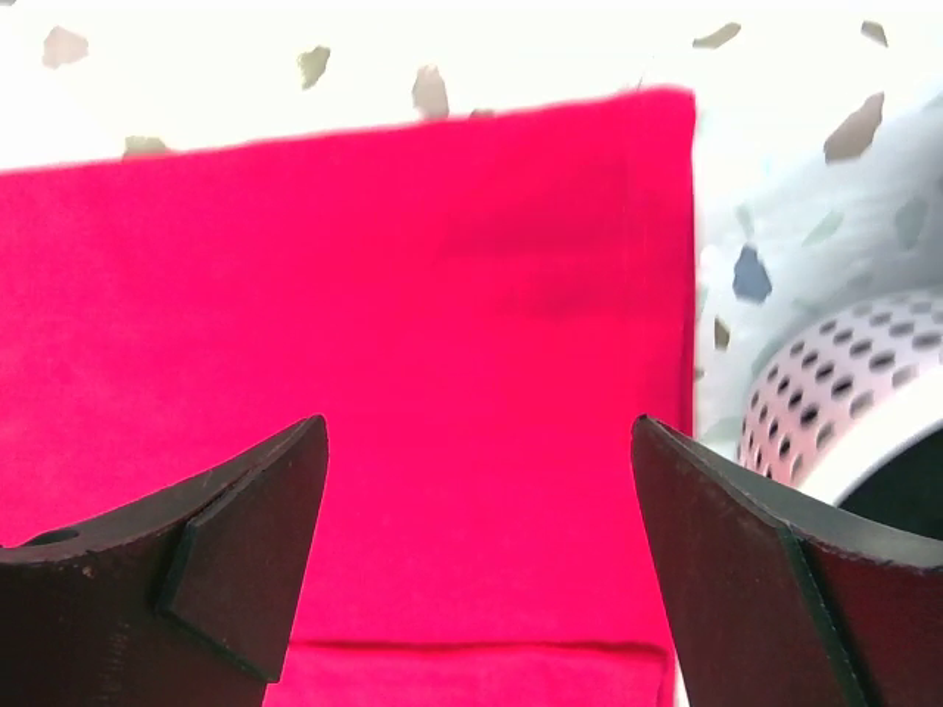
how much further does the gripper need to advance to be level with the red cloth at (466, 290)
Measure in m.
Approximately 0.071 m.

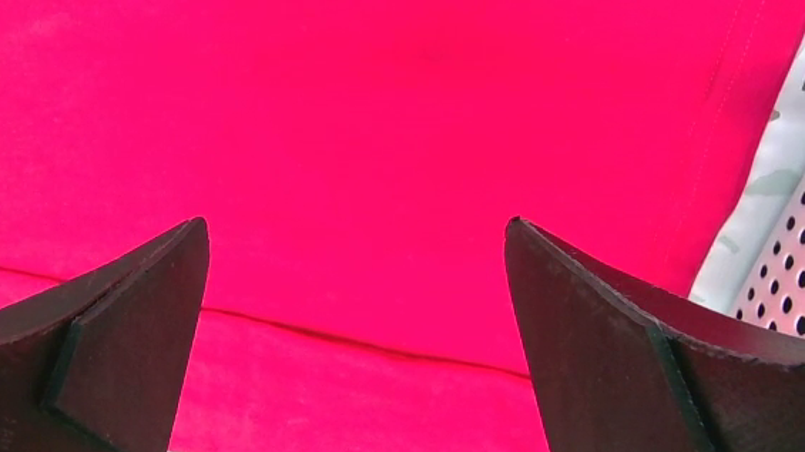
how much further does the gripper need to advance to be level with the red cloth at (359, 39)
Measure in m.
Approximately 0.093 m.

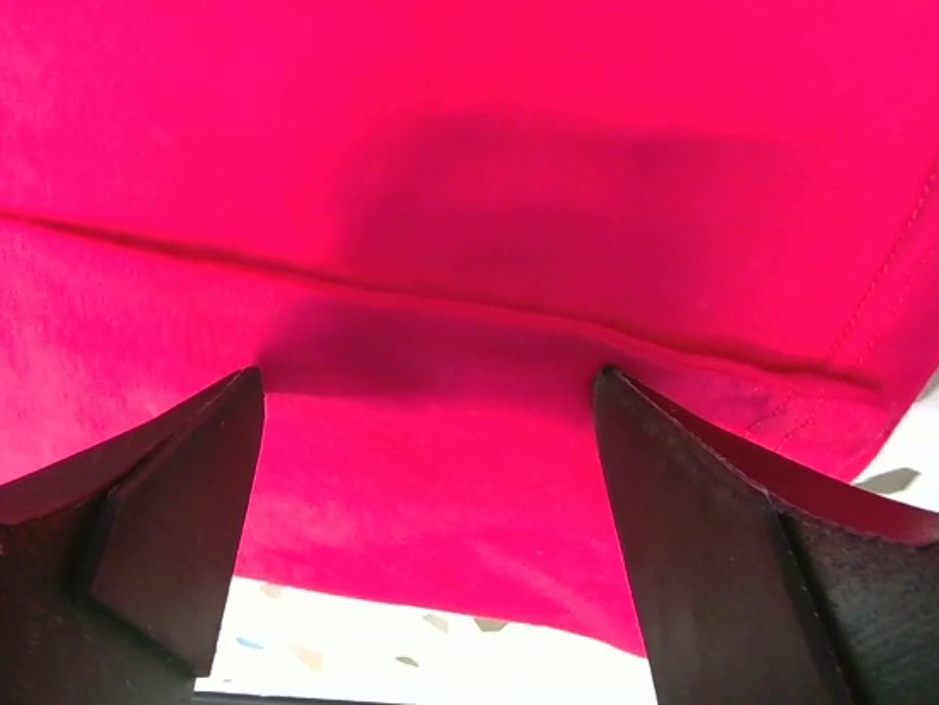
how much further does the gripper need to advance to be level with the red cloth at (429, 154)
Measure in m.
Approximately 0.018 m.

